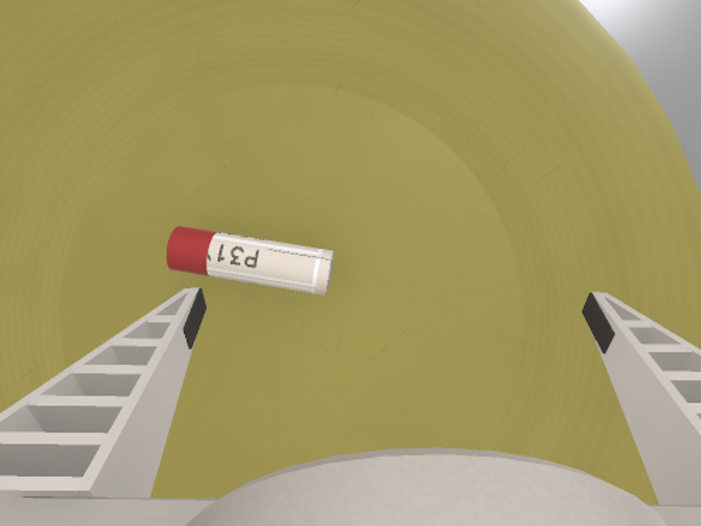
Depth to the battery at (249,259), please.
Answer:
5.7 inches
How much distance separates the camera from the plate at (301,133)?
Answer:
6.2 inches
Please verify whether the lens is less than 9 inches from the point at (195,43).
Answer:
yes
Say the depth of the point at (335,318).
Answer:
6.3 inches
Give the depth of the point at (139,289) relative to the camera.
Answer:
6.3 inches
I'd like the distance from the camera to the point at (527,132).
Answer:
5.9 inches
